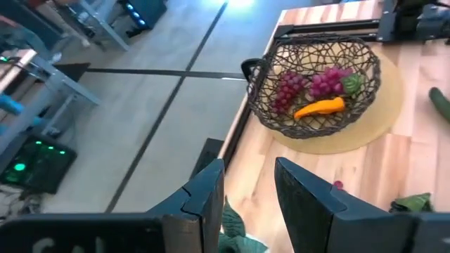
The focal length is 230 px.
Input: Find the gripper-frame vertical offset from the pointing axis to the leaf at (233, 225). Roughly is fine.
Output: 0.24 metres down.
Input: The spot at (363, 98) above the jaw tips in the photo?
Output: Yes.
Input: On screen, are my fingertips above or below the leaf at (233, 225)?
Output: Above.
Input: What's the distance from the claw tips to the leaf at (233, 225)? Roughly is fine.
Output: 0.33 metres.
